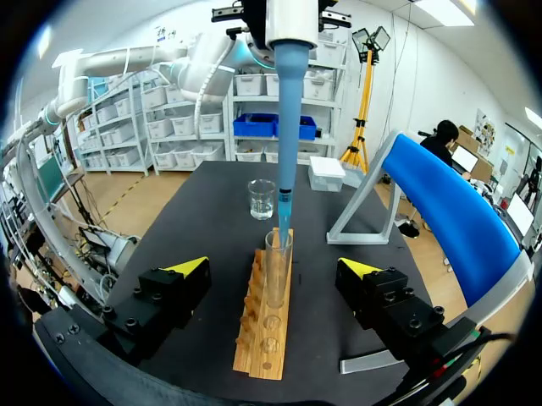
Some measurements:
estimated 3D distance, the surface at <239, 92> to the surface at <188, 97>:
158.1 cm
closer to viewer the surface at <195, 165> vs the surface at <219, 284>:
the surface at <219, 284>
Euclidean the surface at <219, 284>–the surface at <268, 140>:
205.9 cm
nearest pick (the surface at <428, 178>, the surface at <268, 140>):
the surface at <428, 178>
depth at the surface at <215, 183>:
58.5 cm
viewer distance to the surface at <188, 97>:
28.1 cm
